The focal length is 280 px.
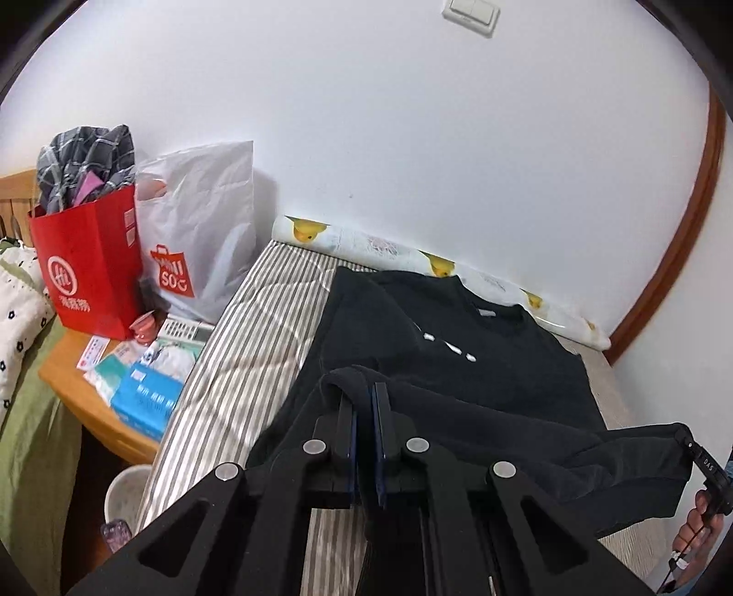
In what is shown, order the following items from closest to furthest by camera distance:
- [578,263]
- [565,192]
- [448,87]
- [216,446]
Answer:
[216,446] < [448,87] < [565,192] < [578,263]

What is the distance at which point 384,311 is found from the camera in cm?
34.5

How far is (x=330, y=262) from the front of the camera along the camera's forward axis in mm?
447

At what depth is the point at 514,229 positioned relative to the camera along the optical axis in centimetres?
46.7

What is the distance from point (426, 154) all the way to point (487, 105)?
14.3 centimetres

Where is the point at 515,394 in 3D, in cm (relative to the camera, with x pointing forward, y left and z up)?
(33.0, -20.5, -10.2)

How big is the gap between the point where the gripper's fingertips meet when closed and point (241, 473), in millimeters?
75

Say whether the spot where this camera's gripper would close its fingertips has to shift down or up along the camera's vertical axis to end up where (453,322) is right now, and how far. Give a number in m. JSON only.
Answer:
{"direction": "up", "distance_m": 0.029}

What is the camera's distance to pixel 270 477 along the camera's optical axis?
6.3 centimetres

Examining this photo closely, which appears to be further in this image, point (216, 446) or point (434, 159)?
point (434, 159)

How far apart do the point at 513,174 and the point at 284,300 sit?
0.44m

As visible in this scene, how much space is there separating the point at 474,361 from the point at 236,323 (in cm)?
30.5

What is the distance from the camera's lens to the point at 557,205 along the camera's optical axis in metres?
0.42

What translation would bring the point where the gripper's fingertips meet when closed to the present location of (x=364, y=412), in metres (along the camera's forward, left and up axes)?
(-0.026, -0.001, -0.002)

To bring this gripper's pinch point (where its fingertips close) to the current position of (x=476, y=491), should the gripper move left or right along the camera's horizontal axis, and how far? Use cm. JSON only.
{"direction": "right", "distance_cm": 3.1}

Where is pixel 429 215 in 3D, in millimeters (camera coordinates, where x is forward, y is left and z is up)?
(464, -116, 181)

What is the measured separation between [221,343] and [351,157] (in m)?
0.34

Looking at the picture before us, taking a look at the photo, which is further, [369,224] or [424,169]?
[369,224]

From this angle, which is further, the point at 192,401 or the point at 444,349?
the point at 444,349

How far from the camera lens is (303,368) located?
251 mm

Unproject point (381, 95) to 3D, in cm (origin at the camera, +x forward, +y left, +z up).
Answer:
(33.7, -2.9, 34.5)

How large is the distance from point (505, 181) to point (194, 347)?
0.61 metres

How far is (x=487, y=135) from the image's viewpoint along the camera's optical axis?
1.197 feet

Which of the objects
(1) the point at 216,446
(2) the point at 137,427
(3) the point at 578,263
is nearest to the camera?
(1) the point at 216,446

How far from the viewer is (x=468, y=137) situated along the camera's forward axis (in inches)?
14.60

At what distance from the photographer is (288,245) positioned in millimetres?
448

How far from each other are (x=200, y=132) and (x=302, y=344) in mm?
426
